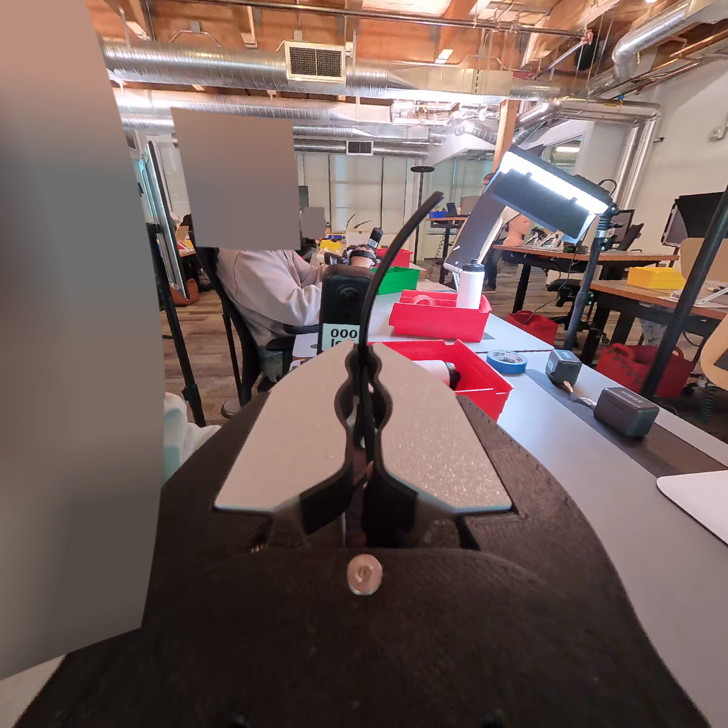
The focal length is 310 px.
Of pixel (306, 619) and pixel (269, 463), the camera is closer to pixel (306, 619).
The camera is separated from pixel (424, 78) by 12.9 ft.
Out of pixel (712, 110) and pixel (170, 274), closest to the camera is pixel (170, 274).
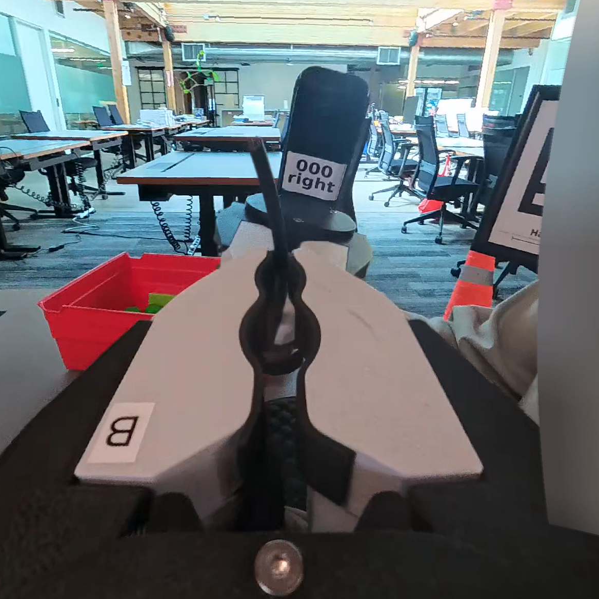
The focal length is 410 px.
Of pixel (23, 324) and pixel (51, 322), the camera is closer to pixel (51, 322).
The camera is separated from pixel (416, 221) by 12.4 ft.
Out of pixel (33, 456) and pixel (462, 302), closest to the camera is pixel (33, 456).
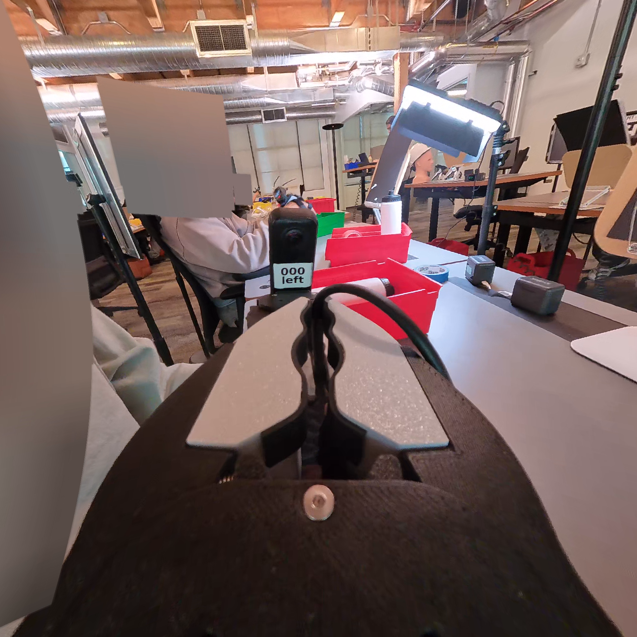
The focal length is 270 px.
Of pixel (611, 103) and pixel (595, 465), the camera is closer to pixel (595, 465).
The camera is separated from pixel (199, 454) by 0.2 ft.
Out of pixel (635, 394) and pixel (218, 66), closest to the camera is pixel (635, 394).
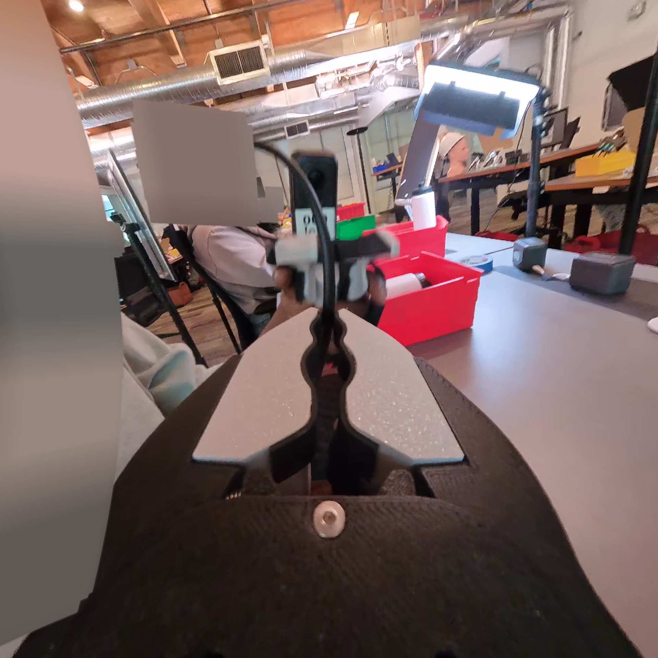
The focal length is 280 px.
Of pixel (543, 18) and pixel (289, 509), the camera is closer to pixel (289, 509).
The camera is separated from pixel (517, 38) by 14.2 ft.
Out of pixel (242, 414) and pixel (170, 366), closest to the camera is pixel (242, 414).
